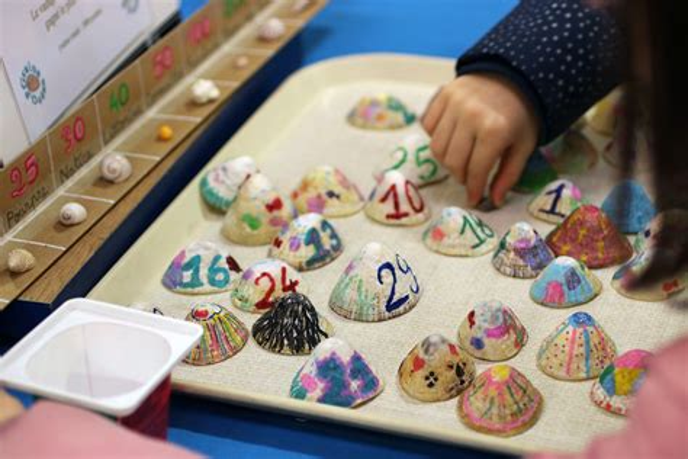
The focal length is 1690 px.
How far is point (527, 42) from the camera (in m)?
1.088
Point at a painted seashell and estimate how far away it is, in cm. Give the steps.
Location: (336, 376)
Endpoints: (295, 375), (381, 378)
Size in pixels = √((381 − 295)² + (378 − 375)²) = 86 px
Physical size ≈ 4.6 cm
Distance = focal length × physical size / size in pixels = 1690 × 4.6 / 86 = 90.4 cm
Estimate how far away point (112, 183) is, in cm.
104.6
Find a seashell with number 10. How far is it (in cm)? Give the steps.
Location: (396, 202)
Endpoints: (373, 191), (428, 217)
Size in pixels = √((428 − 373)² + (217 − 191)²) = 61 px
Physical size ≈ 3.8 cm
Distance = focal length × physical size / size in pixels = 1690 × 3.8 / 61 = 105.3 cm
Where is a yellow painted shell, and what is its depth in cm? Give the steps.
Location: (436, 369)
Endpoints: (398, 376), (473, 362)
Size in pixels = √((473 − 398)² + (376 − 362)²) = 76 px
Physical size ≈ 4.1 cm
Distance = focal length × physical size / size in pixels = 1690 × 4.1 / 76 = 91.2 cm
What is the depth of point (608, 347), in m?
0.922
